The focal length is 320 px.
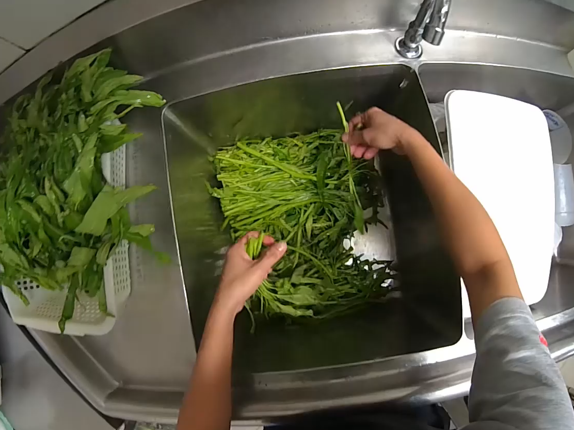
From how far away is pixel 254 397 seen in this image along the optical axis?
1.427 feet

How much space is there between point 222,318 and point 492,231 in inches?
13.46

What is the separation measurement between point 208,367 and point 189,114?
0.526 meters

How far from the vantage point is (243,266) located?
1.335 feet

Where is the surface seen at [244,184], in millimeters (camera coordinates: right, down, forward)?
(-95, -70, 714)

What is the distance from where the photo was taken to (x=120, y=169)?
43.7 cm

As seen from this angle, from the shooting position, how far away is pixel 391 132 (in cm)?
41.6

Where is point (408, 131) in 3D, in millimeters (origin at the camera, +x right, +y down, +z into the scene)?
(168, -117, 405)

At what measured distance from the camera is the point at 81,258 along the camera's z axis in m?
0.307

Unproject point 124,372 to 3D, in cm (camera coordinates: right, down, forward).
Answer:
(-28.8, 27.8, 46.0)

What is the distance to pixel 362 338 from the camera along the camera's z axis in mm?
696

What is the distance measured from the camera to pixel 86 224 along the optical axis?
284 mm

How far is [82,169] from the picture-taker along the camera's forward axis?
0.980 feet

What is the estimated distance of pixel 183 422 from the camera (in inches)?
12.03

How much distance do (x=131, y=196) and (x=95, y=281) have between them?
0.401 ft
